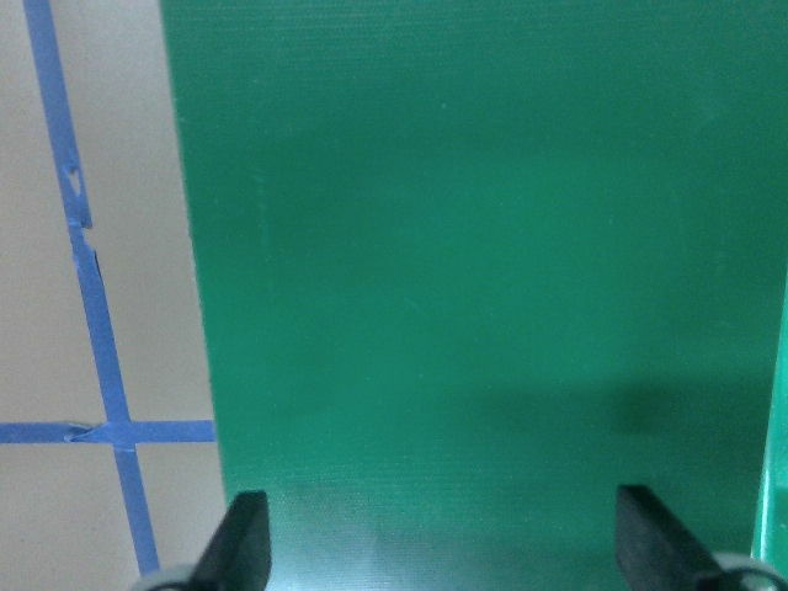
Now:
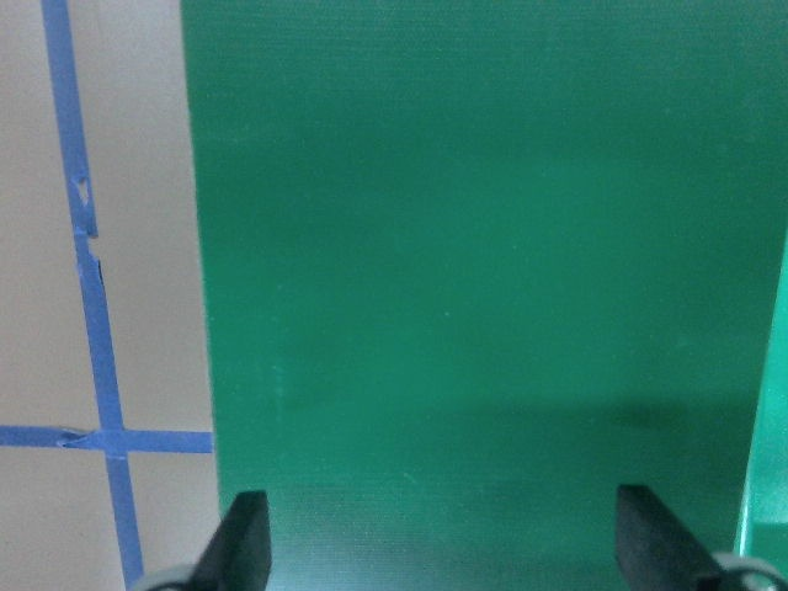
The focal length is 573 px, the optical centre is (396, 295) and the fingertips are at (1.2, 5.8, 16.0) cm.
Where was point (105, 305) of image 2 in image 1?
[104, 297]
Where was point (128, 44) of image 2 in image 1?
[111, 26]
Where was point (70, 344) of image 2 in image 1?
[71, 337]
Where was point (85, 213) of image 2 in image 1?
[78, 204]
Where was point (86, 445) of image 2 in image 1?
[94, 438]
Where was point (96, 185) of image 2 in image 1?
[88, 175]
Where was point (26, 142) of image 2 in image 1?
[14, 134]
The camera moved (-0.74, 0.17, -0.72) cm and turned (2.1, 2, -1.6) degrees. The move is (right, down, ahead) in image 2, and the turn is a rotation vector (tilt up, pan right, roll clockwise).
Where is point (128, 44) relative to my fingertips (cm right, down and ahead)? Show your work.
Match in image 1: (111, 26)
Lens distortion: small
Without the rotation = (111, 26) rotated by (-2.1, -2, 1.6) degrees = (98, 39)
Disparity in x = 98 − 128 = -30 px
Pixels from centre = 98 − 396 = -298 px
Depth = (focal length × move right − pixels from centre × move ahead) ÷ disparity = (573 × (-0.74) − (-298) × (-0.72)) ÷ (-30) = (-424.02 − 214.56) ÷ (-30) = -638.58 ÷ (-30) = 21.3 cm
Right of the camera = (x − centre x) × depth ÷ focal length = (128 − 396) × 21.3 ÷ 573 = -10.0 cm
Down from the camera = (y − centre y) × depth ÷ focal length = (44 − 295) × 21.3 ÷ 573 = -9.3 cm
From the fingertips = (right, down, depth) − fingertips = (-10.0, -9.3, 21.3) − (1.2, 5.8, 16.0) = (-11.2, -15.1, 5.3) cm
Is that point where the fingertips would close? no
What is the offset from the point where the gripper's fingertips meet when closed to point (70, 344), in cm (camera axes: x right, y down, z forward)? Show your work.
Match in image 1: (71, 337)
Lens distortion: small
Without the rotation = (71, 337) rotated by (-2.1, -2, 1.6) degrees = (42, 350)
Disparity in x = 42 − 70 = -28 px
Pixels from centre = 42 − 396 = -354 px
Depth = (focal length × move right − pixels from centre × move ahead) ÷ disparity = (573 × (-0.74) − (-354) × (-0.72)) ÷ (-28) = (-424.02 − 254.88) ÷ (-28) = -678.9 ÷ (-28) = 24.2 cm
Right of the camera = (x − centre x) × depth ÷ focal length = (70 − 396) × 24.2 ÷ 573 = -13.8 cm
Down from the camera = (y − centre y) × depth ÷ focal length = (344 − 295) × 24.2 ÷ 573 = 2.1 cm
From the fingertips = (right, down, depth) − fingertips = (-13.8, 2.1, 24.2) − (1.2, 5.8, 16.0) = (-15.0, -3.7, 8.2) cm
Is that point where the fingertips would close? no
